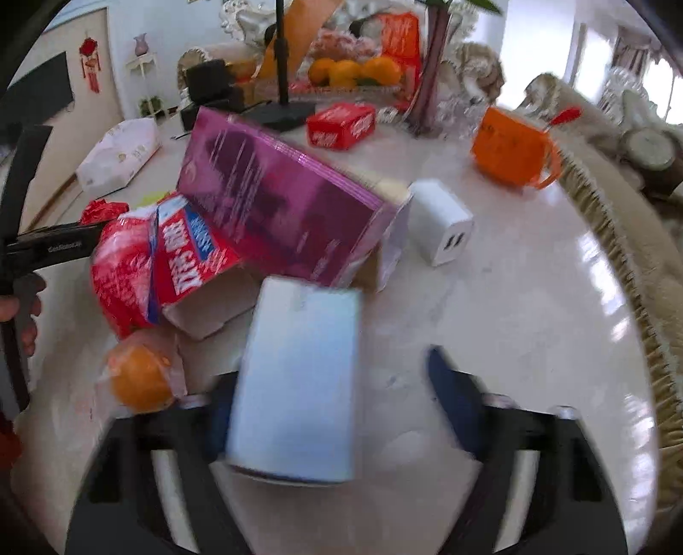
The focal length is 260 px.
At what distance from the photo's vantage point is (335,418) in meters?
0.073

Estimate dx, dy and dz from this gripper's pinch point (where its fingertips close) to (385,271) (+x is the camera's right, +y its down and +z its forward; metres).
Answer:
(0.021, -0.041, 0.017)

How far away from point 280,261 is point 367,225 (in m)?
0.040

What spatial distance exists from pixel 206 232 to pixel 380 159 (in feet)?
0.668

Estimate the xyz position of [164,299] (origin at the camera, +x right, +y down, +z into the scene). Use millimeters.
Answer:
(-86, 10, 102)

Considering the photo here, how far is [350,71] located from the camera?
368 millimetres

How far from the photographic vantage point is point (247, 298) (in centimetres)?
13.8

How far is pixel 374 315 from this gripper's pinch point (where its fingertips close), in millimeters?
27

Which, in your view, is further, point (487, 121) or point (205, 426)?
point (487, 121)

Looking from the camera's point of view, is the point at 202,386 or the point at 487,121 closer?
the point at 202,386

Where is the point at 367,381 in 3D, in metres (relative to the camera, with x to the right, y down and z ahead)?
(0.010, 0.050, 0.121)

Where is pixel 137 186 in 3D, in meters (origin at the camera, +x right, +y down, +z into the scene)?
(-0.269, -0.119, 0.240)

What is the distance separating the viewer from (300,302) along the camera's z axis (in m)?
0.096

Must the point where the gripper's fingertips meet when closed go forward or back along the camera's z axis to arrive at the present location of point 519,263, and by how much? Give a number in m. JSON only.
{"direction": "forward", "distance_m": 0.046}

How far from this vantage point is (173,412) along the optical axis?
0.062 metres

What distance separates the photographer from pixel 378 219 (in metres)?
0.090

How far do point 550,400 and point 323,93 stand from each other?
0.484 metres

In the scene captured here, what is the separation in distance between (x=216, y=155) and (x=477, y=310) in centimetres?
17.4

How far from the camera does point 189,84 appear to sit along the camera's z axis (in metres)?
0.304

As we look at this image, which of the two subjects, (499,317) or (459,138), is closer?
(499,317)

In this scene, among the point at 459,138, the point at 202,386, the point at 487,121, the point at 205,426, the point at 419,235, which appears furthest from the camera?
the point at 459,138

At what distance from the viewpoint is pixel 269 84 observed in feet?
1.330

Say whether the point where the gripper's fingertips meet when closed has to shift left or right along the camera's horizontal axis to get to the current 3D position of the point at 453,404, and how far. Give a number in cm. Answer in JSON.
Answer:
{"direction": "right", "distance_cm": 3.6}

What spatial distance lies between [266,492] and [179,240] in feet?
0.453

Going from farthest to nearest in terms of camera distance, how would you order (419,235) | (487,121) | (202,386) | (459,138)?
1. (459,138)
2. (487,121)
3. (419,235)
4. (202,386)

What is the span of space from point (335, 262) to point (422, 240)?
0.094m

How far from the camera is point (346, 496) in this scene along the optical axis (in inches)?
3.36
